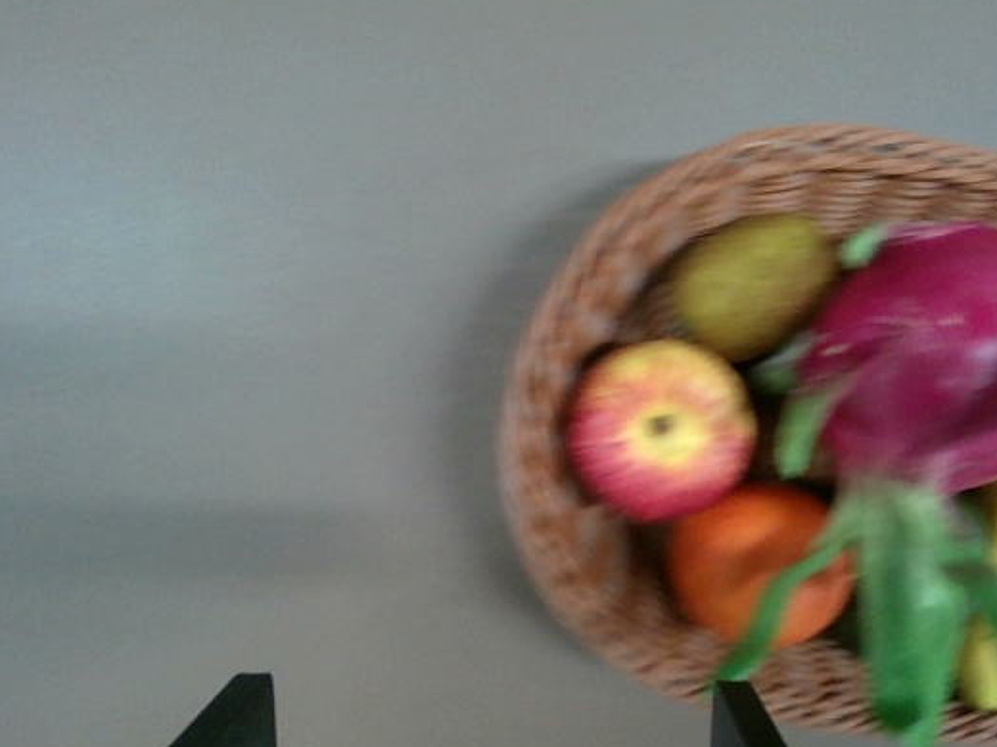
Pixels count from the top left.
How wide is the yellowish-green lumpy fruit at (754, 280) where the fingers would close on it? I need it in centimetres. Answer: ~6.3 cm.
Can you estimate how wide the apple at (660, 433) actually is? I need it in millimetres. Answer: ~72 mm.
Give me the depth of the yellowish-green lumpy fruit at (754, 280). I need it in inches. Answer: ~11.1 in.
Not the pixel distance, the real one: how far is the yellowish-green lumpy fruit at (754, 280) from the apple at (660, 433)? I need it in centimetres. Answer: ~6.9 cm.
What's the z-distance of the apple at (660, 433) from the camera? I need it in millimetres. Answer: ~280 mm.
